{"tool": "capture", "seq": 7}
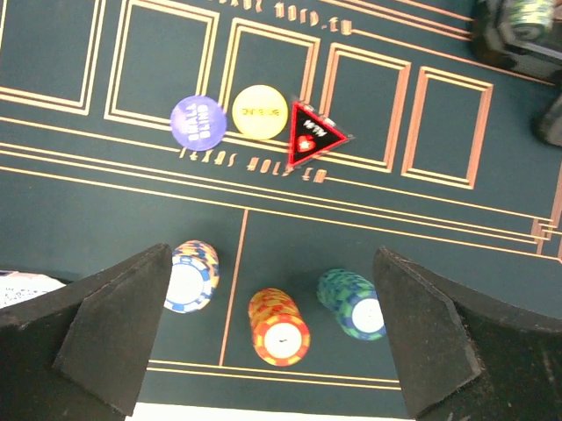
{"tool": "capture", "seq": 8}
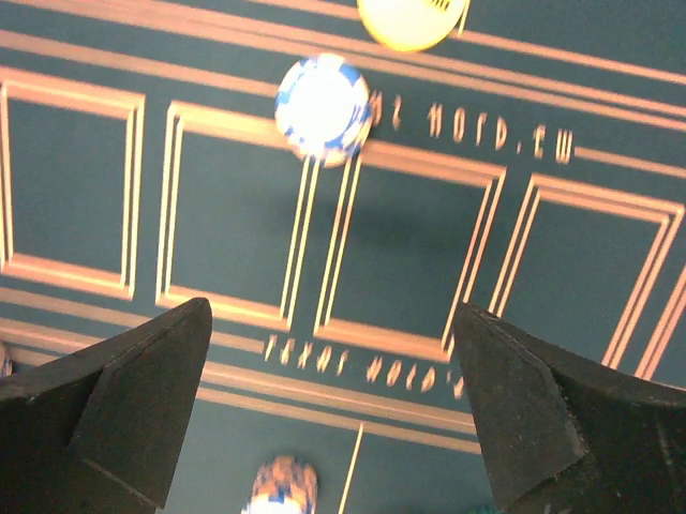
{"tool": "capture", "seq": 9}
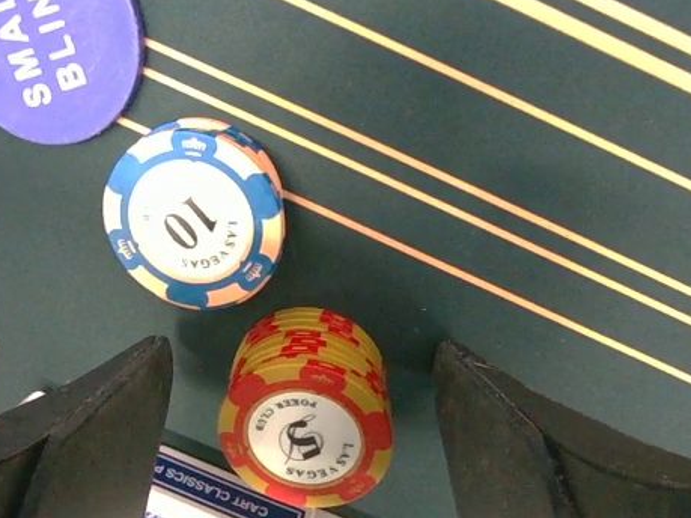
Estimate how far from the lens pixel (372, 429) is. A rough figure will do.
13 centimetres
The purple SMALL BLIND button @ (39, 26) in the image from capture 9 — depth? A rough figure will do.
13 centimetres
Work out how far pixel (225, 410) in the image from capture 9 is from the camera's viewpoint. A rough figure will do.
14 centimetres
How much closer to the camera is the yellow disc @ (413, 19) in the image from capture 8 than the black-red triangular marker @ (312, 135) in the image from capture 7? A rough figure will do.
13 centimetres
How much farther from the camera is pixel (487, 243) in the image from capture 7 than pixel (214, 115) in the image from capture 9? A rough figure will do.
22 centimetres
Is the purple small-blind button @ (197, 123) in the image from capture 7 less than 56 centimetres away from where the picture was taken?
yes
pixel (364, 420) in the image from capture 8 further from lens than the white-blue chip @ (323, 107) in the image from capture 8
yes
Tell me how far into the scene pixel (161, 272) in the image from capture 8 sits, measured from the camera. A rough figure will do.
23 centimetres
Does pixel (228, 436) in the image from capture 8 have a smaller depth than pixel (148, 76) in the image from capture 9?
no
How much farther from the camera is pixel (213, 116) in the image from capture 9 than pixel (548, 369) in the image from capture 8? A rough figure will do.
5 centimetres
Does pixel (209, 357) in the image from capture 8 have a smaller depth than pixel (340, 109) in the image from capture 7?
yes
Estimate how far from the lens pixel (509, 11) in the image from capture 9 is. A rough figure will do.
12 centimetres
